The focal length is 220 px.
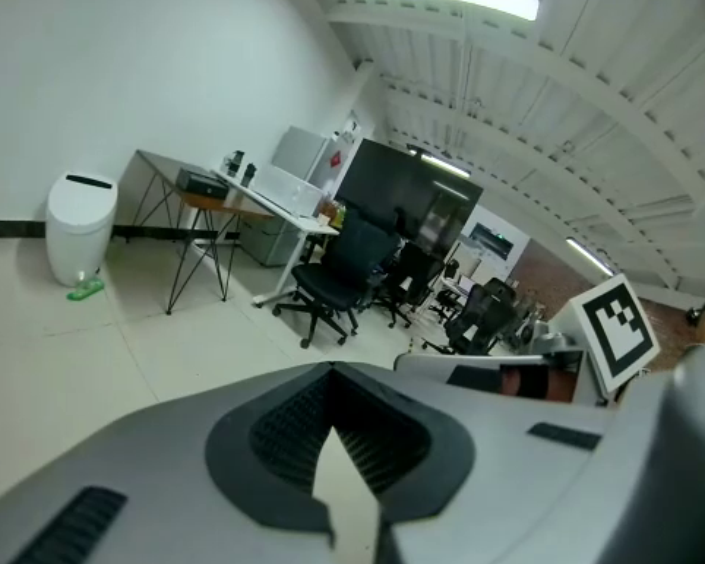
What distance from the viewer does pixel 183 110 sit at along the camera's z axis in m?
1.05

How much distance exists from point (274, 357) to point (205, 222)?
1525 millimetres

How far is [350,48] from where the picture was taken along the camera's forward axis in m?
1.84

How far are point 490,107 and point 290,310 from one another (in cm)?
317.1

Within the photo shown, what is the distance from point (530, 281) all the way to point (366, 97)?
507.8 cm

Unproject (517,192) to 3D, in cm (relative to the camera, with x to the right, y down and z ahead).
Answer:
(322.3, -162.9, 360.0)

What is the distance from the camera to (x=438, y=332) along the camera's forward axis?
11.244 ft

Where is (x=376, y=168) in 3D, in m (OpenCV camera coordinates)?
(0.244, -1.053, 1.909)

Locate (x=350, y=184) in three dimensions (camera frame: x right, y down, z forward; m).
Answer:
(-0.009, -0.945, 2.027)

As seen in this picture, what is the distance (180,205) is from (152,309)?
101.1 centimetres

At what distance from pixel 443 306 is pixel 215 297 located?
3750mm

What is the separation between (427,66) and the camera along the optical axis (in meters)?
1.79

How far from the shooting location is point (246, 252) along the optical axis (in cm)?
229.7

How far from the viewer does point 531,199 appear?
3.50 metres

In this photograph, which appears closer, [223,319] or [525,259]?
[223,319]

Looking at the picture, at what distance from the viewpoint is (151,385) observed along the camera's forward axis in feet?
2.34

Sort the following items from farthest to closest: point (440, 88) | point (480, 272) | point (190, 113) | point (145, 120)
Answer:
point (480, 272) → point (440, 88) → point (190, 113) → point (145, 120)

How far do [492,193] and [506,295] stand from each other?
3.26 metres

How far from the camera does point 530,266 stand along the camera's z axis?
443.6 cm

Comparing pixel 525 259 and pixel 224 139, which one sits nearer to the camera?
pixel 224 139

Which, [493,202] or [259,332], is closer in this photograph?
[259,332]

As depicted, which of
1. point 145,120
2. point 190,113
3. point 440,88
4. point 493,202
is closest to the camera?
point 145,120

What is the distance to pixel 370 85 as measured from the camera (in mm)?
2304
